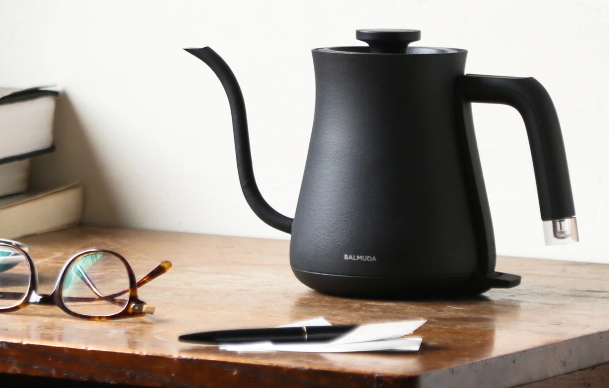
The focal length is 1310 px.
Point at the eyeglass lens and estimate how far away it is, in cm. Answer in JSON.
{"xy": [95, 285], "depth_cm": 89.4}
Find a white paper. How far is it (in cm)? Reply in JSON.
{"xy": [347, 340], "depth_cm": 78.2}
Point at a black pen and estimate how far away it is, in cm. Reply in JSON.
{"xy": [270, 334], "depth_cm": 78.6}
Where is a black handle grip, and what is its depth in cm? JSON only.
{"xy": [536, 135], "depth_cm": 87.4}
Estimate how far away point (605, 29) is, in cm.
106.2
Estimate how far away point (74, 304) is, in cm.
87.4
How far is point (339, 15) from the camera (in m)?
1.149
